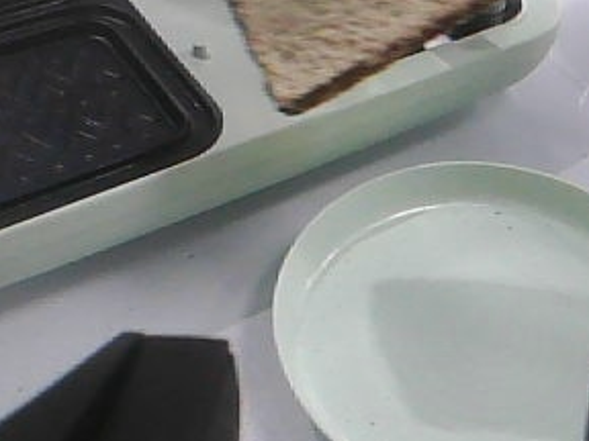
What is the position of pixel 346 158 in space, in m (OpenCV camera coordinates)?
(0.027, -0.032, 0.513)

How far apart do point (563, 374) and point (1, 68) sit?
0.935 feet

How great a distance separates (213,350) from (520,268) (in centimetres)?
36.6

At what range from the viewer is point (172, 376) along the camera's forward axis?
0.107 metres

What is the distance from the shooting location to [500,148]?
52.6cm

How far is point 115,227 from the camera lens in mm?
428

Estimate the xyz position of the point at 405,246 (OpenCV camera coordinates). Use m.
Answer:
(0.052, 0.012, 0.469)

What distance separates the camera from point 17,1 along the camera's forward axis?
50.0cm

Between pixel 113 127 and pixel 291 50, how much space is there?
129mm

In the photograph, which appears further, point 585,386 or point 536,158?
point 536,158

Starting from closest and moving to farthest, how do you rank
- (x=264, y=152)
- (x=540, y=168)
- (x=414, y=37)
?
(x=414, y=37)
(x=264, y=152)
(x=540, y=168)

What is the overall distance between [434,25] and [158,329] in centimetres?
19.1

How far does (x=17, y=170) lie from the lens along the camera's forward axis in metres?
0.427

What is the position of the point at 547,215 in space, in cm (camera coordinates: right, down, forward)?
(12.3, -0.2, 47.9)

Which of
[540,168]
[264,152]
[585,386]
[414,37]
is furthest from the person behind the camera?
[540,168]

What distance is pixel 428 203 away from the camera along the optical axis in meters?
0.483

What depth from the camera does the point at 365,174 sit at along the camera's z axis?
1.661 ft

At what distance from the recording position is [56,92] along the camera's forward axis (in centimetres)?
46.3

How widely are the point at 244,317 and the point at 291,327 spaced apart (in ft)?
0.085

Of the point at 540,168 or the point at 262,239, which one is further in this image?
the point at 540,168

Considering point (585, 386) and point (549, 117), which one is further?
point (549, 117)

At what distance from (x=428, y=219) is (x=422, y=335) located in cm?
7.0

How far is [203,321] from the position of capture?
44.4 centimetres
